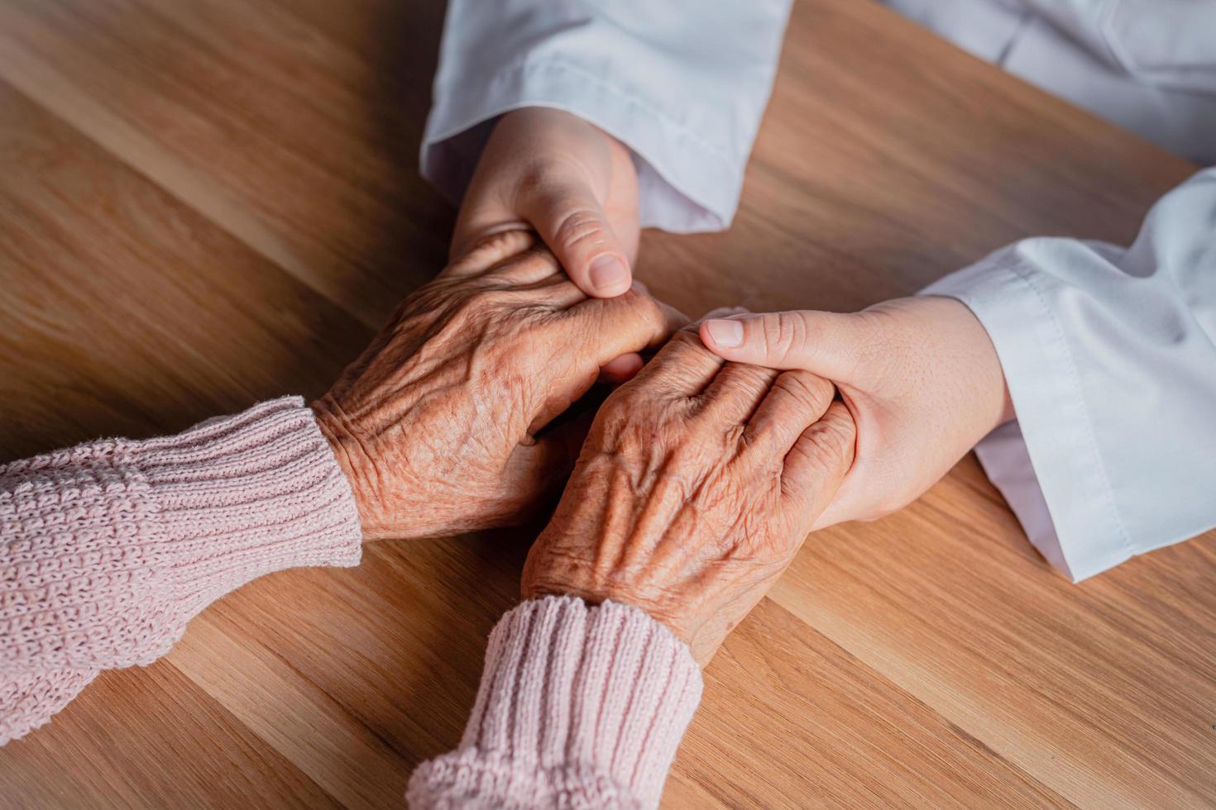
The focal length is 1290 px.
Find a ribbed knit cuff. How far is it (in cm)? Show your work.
Pixel: (247, 499)
Endpoints: (150, 499), (351, 497)
Span in the image = √((351 - 150)² + (499 - 497)²) = 201 px
Actual span ≈ 6.6 cm
Depth = focal length × actual span / span in the image = 1290 × 6.6 / 201 = 42.4 cm
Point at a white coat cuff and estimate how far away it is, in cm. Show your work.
Pixel: (1045, 421)
Endpoints: (988, 256), (1089, 574)
Span in the image = √((1089 - 988)² + (574 - 256)²) = 334 px
Actual span ≈ 12.7 cm
Depth = focal length × actual span / span in the image = 1290 × 12.7 / 334 = 49.1 cm
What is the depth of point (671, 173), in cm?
55.8
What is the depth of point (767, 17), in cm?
60.1
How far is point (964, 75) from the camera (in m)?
0.660
